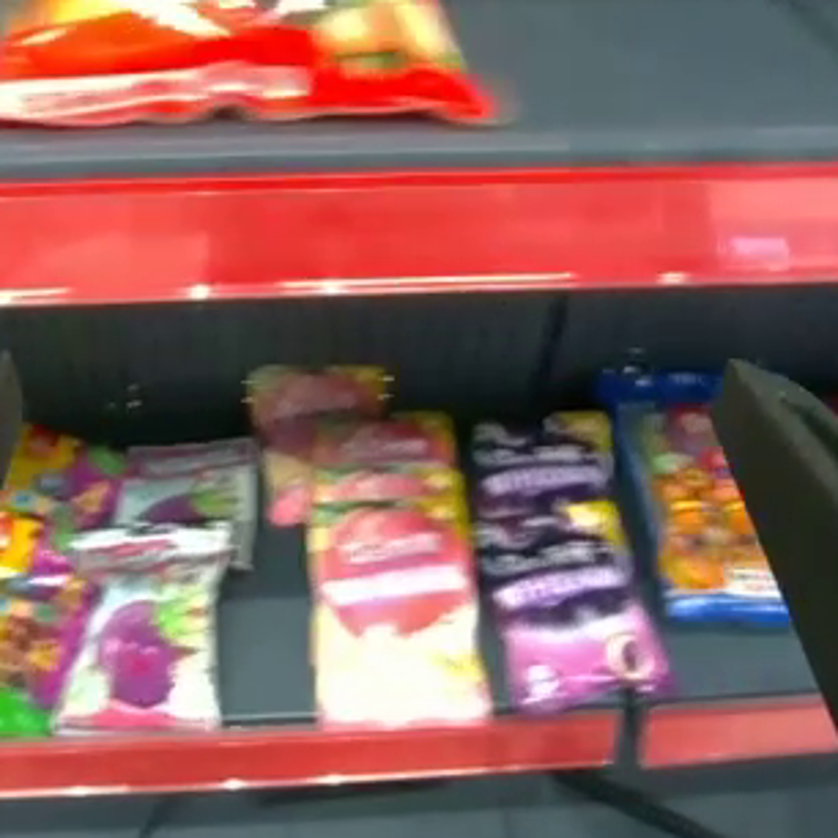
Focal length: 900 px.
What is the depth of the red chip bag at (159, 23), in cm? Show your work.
Physical size ≈ 15.1 cm
Endpoints: (4, 23), (445, 23)
Size in the image = 445 - 4 = 441 px
Distance from the camera = focal length × physical size / size in the image = 900 × 15.1 / 441 = 30.8 cm
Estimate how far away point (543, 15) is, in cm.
37.8
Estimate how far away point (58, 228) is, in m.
0.29
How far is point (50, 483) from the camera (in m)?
0.70
